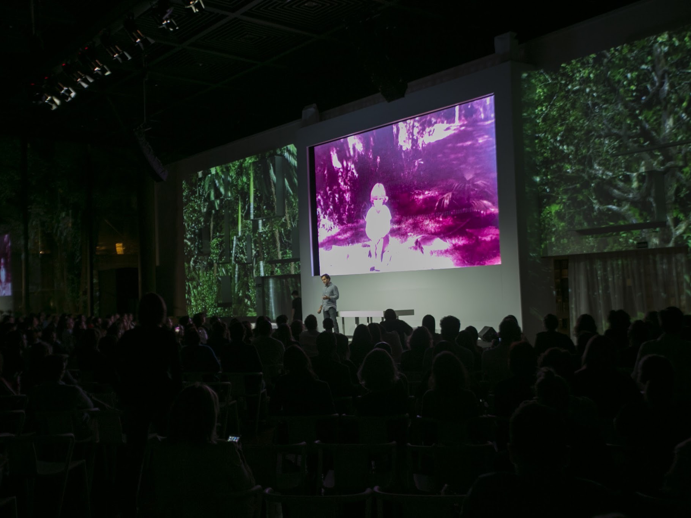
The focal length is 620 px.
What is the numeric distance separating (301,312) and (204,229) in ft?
16.7

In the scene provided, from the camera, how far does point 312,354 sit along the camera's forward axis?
21.2 ft

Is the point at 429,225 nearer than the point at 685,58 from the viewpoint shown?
No

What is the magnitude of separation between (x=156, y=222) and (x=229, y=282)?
11.6 feet

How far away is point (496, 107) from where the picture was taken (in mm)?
9949

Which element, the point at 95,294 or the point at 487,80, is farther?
the point at 95,294

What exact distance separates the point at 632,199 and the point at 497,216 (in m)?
1.98

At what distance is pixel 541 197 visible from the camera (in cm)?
1004

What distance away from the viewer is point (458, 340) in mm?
5603

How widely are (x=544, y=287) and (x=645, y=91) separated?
322 centimetres

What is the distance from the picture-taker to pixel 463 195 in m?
10.5

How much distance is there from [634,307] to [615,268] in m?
0.62

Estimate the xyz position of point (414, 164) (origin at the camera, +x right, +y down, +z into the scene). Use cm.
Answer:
(124, -173, 1132)

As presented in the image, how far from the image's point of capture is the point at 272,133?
1502 cm

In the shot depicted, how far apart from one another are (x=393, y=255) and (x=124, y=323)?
4.95 meters

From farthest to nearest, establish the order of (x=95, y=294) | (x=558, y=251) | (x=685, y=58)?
(x=95, y=294) → (x=558, y=251) → (x=685, y=58)

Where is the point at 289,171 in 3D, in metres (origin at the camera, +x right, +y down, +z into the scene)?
(-1.31, -2.06, 14.53)

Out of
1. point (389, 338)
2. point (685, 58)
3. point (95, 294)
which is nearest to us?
point (389, 338)

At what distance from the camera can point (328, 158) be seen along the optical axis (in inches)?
512

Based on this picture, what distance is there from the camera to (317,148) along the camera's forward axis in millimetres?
13271

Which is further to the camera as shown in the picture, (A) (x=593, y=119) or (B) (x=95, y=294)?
(B) (x=95, y=294)

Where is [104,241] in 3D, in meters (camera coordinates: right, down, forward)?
(-6.73, -0.49, 17.18)

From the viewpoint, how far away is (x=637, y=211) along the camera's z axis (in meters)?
8.97
